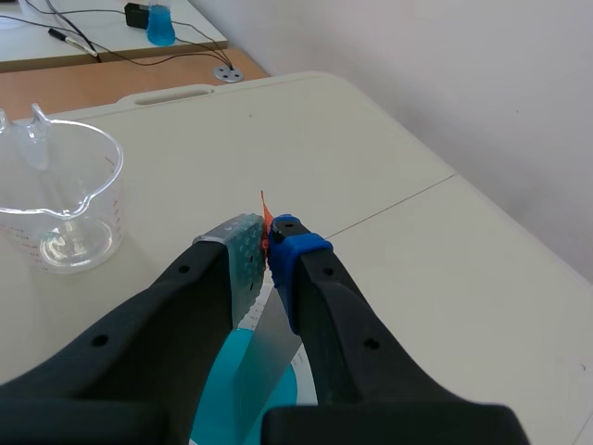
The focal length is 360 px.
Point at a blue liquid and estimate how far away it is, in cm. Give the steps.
Location: (159, 31)
Opposite edges: (147, 25), (171, 25)
Span in the image = 171 - 147 = 24 px
Real span: about 5.8 cm
Depth = focal length * real span / span in the image = 360 * 5.8 / 24 = 87.0 cm
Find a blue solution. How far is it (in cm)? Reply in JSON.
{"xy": [215, 426], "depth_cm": 21.9}
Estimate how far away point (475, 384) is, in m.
0.30
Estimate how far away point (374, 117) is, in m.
0.53
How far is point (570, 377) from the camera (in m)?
0.32
